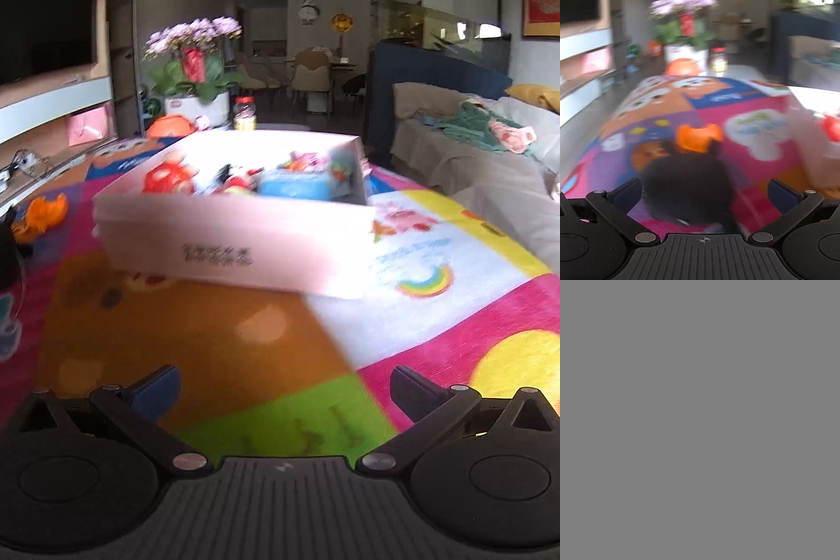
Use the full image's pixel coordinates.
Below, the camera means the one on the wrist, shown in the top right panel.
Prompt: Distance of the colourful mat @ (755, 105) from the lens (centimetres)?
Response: 40.5 cm.

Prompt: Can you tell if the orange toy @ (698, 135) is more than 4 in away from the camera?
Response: Yep.

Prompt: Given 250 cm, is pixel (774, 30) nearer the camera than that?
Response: Yep.

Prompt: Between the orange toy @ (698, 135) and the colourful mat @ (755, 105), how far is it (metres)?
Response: 0.188 m.

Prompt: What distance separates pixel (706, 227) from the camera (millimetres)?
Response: 181 mm.

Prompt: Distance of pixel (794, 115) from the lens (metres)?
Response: 0.305 m.

